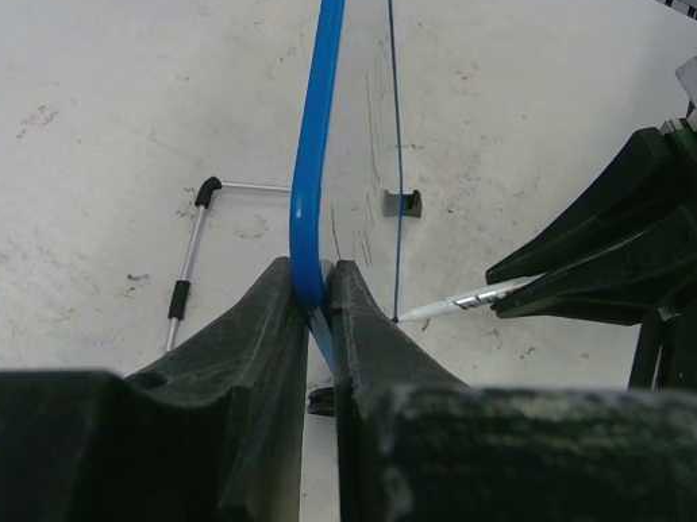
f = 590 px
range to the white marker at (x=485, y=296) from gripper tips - 20 centimeters.
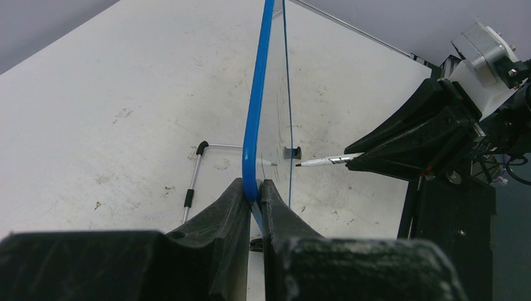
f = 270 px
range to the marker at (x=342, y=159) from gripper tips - 20 centimeters.
